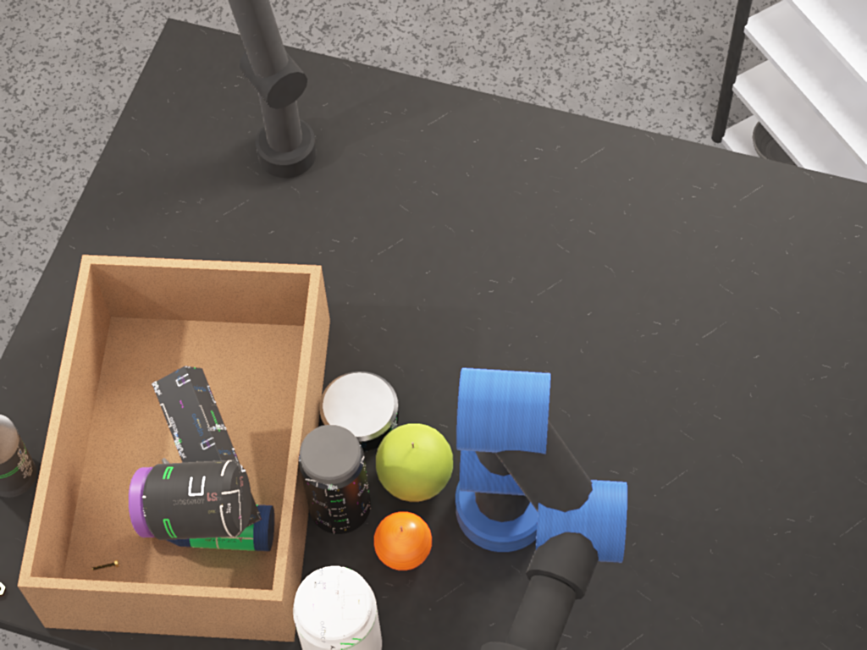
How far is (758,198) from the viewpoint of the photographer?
2028 mm

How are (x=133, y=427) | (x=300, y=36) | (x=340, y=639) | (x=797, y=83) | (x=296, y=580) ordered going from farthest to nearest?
(x=300, y=36) → (x=797, y=83) → (x=133, y=427) → (x=296, y=580) → (x=340, y=639)

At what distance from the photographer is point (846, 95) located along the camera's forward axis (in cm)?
248.8

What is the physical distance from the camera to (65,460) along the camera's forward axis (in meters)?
1.804

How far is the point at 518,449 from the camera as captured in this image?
5.205 feet

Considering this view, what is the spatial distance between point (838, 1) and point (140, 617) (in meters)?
1.307

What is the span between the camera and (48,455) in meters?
1.756

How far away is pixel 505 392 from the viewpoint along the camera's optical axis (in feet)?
5.166

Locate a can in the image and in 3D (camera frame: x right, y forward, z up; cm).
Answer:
(361, 407), at (-7.8, 186.9, -8.9)

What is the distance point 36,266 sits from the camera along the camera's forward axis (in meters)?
2.730

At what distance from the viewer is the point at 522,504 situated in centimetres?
178.0

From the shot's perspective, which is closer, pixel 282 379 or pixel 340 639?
pixel 340 639

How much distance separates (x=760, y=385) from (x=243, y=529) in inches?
23.57

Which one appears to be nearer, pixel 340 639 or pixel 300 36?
pixel 340 639

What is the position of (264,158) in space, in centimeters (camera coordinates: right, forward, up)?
(-19.9, 203.7, 19.6)

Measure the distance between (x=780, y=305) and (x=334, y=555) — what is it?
580 mm

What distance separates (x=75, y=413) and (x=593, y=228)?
62.9cm

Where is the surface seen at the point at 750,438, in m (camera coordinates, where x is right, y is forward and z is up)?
(0.344, 1.876, -0.124)
